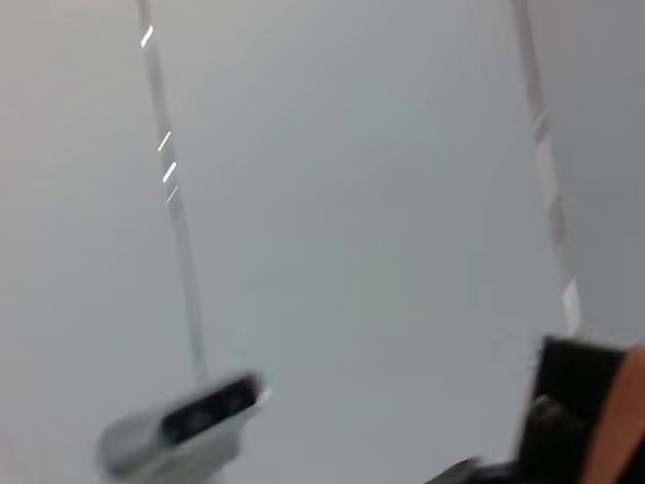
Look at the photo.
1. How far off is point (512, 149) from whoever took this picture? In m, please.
Looks like 1.006 metres.
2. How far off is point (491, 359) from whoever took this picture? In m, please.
Looks like 0.967 metres.
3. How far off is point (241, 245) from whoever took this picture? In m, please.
Looks like 0.913 metres.
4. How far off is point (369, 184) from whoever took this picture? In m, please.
Looks like 0.958 metres.
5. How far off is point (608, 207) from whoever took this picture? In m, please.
Looks like 0.926 metres.
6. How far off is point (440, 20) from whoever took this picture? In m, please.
Looks like 1.004 metres.
